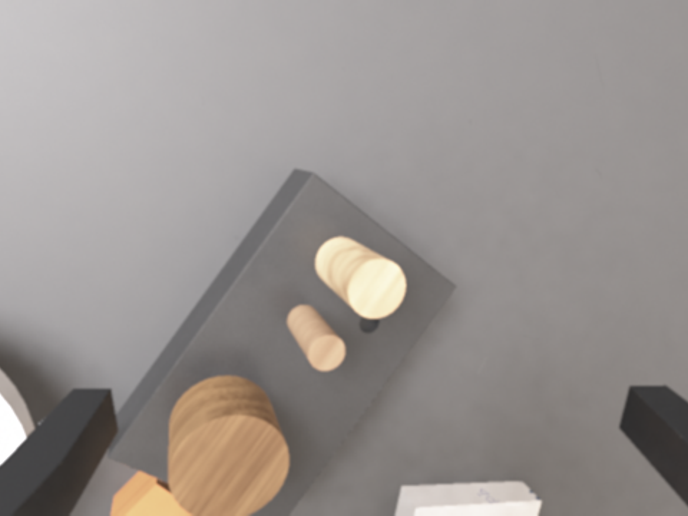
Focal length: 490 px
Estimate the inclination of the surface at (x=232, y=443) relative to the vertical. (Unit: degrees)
90

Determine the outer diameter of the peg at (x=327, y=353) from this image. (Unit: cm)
1

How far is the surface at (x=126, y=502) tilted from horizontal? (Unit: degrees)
89

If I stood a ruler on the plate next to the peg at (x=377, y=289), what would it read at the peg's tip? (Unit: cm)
3

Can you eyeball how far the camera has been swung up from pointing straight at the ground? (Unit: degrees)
23

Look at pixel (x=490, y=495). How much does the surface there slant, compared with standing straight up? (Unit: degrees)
0

